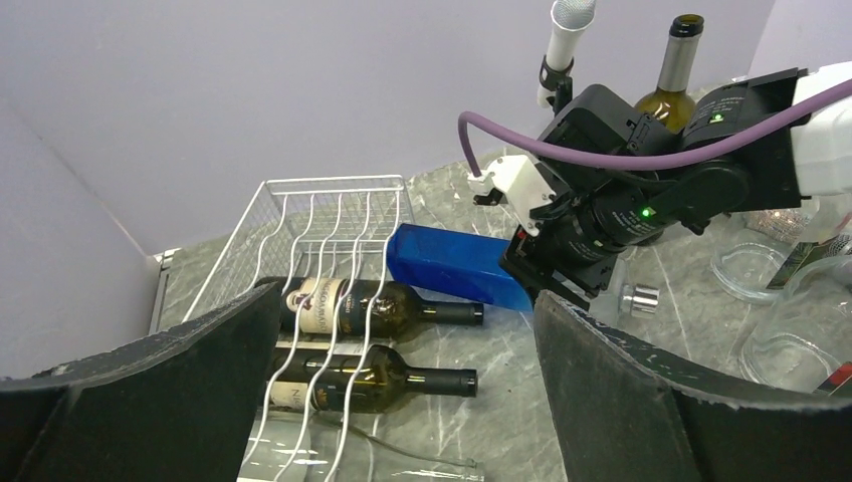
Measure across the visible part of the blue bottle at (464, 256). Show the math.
Actual size ~ 7.5 cm
Opposite edges: (456, 295), (469, 234)
Size in pixels = sqrt((469 - 456)**2 + (295 - 234)**2) = 62 px
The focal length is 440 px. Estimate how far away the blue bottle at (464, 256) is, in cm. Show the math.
Depth = focal length * actual size / size in pixels = 440 * 7.5 / 62 = 53.2 cm
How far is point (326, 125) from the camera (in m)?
0.693
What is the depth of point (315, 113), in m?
0.677
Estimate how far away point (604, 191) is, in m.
0.339
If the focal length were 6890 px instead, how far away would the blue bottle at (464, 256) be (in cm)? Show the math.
Depth = focal length * actual size / size in pixels = 6890 * 7.5 / 62 = 833.5 cm
